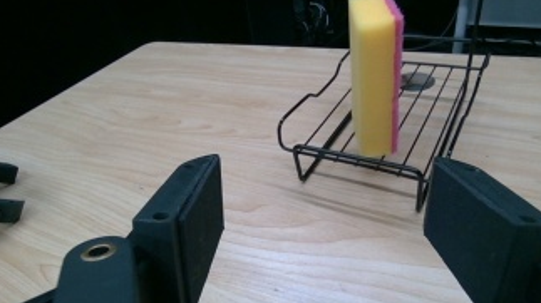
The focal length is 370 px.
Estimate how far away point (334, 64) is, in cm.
52.2
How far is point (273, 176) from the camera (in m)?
0.35
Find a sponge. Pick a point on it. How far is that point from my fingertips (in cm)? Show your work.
Where the fingertips would meet: at (323, 190), depth ≈ 11.2 cm
Sponge: at (374, 72), depth ≈ 24.9 cm
Ahead = object depth − fingertip depth = 24.9 − 11.2 = 13.7 cm
Right of the fingertips ≈ 4.6 cm
Down from the fingertips ≈ -7.2 cm
Total distance = √(ahead² + right² + down²) = √(13.7² + 4.6² + (-7.2)²) = 16.1 cm
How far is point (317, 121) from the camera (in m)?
0.42
